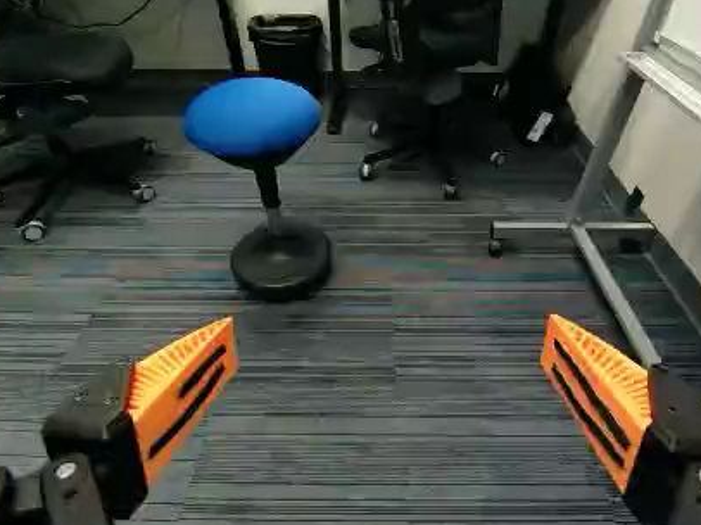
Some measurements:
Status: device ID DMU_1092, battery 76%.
[request] From where this photo was taken, how far away is the blue stool at column 252, row 123?
[reply] 0.92 m.
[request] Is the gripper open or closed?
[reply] It is wide open.
[request] What's the range from the camera to the spot at column 313, row 303?
[reply] 1.30 m.
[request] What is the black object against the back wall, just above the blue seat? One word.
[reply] Bin
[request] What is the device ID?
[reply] The device ID is DMU_1092.
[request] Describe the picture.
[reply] Two orange gripper fingers reach over a grey striped carpet, with a blue stool, black office chairs, a bin and a wheeled metal stand beyond them.
